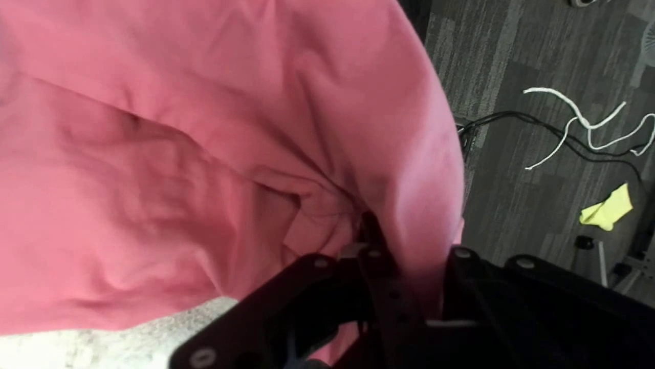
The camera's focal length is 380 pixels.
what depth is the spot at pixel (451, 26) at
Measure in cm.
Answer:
Approximately 133.3 centimeters.
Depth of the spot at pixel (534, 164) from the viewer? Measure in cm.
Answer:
Roughly 168.0 centimeters.
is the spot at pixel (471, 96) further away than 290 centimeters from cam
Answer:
no
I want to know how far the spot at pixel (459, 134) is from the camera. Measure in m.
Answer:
Its depth is about 1.485 meters.
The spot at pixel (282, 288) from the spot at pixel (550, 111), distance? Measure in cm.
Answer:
I get 183.6 centimeters.
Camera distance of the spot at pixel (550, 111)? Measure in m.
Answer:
Its depth is about 1.622 meters.
